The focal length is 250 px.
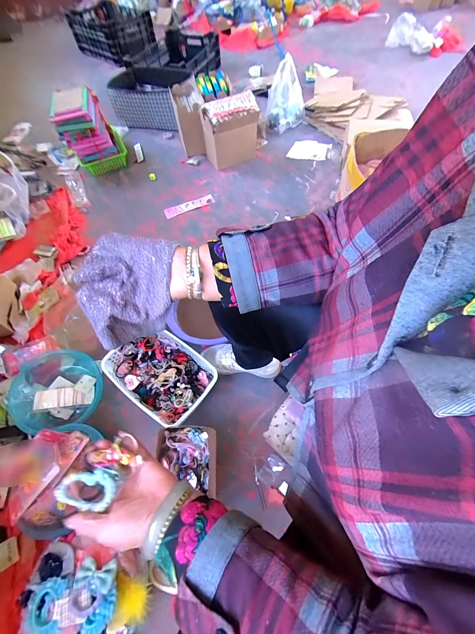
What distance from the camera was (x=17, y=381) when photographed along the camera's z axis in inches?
29.28

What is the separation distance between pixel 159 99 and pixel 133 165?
1.521ft

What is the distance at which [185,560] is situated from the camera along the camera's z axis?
9.27 inches

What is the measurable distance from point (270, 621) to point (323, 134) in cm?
179.1

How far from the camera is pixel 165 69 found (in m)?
1.649

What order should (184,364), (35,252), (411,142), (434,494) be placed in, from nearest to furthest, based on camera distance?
1. (434,494)
2. (411,142)
3. (184,364)
4. (35,252)

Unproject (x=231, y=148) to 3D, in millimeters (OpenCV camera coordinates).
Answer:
(-30, -832, 1250)

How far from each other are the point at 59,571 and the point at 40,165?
6.010ft

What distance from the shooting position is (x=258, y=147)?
1363 mm

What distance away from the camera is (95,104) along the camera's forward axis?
132.3cm

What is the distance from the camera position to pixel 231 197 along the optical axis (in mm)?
1153

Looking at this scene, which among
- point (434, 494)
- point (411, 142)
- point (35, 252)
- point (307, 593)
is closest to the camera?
point (434, 494)

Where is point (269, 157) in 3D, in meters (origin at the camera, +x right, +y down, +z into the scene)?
(0.159, -0.803, 1.274)

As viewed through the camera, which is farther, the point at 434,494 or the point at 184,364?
the point at 184,364

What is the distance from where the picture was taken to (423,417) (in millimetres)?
142

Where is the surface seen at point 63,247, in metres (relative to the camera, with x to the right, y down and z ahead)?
(-0.743, -0.298, 1.081)

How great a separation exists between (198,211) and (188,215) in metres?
0.052

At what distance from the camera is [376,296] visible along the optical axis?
201mm

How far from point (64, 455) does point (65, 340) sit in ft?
1.333

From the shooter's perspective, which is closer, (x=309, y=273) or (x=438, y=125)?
(x=438, y=125)

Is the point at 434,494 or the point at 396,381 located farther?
the point at 396,381

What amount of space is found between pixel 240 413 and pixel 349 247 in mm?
598

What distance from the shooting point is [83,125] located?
1210mm
